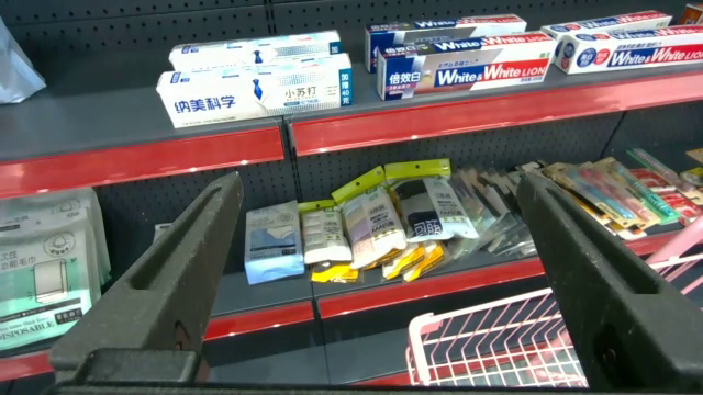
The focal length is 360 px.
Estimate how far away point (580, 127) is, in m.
0.923
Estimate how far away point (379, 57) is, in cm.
43.4
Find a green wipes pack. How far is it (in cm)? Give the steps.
Pixel: (49, 281)
Edge pixels: (42, 215), (51, 337)
Size in the image = √((51 - 42)² + (337 - 215)²) = 122 px
True size ≈ 23.8 cm
Distance from the camera = focal length · true size / size in the image = 360 · 23.8 / 122 = 70.2 cm
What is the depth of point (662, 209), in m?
0.846
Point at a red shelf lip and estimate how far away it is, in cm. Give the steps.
Pixel: (337, 133)
Edge pixels: (497, 97), (501, 126)
Size in the image = √((501 - 497)² + (126 - 97)²) = 29 px
True size ≈ 3.8 cm
Distance from the camera = focal length · true size / size in the image = 360 · 3.8 / 29 = 47.2 cm
